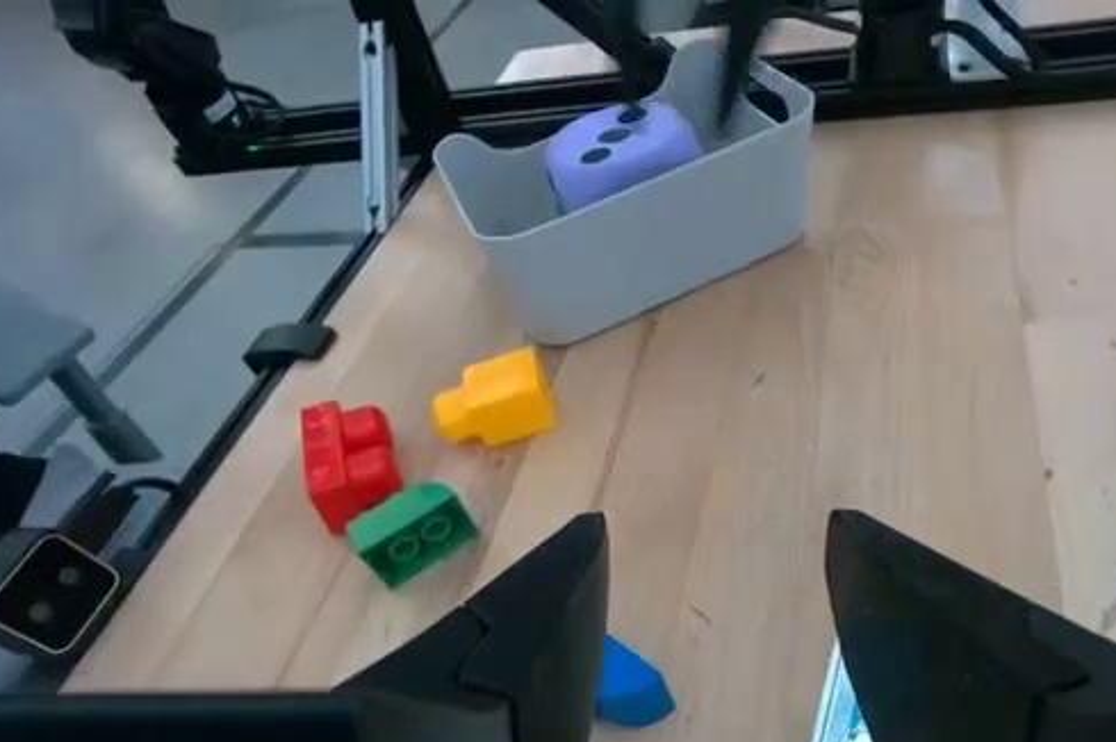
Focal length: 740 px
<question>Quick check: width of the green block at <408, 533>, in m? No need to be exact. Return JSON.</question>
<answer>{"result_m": 0.05}</answer>
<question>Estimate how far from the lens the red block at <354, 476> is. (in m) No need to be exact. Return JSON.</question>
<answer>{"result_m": 0.35}</answer>
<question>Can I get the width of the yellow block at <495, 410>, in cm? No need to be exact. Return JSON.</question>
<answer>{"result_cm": 4}</answer>
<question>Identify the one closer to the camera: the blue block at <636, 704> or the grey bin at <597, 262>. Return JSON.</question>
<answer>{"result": "blue block"}</answer>
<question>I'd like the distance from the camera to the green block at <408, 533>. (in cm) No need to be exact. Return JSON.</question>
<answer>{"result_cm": 32}</answer>
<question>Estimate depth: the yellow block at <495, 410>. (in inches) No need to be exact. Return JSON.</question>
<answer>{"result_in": 14}</answer>
